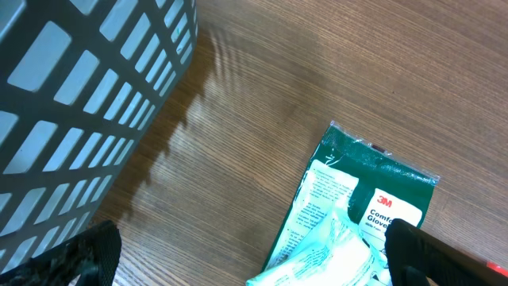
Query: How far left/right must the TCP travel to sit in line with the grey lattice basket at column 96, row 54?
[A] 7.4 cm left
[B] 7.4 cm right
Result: A
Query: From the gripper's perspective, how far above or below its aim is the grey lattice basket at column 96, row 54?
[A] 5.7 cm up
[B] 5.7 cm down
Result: A
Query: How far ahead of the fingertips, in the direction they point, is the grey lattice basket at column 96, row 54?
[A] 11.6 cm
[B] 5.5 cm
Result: B
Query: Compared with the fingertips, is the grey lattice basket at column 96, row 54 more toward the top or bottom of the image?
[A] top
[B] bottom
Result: A
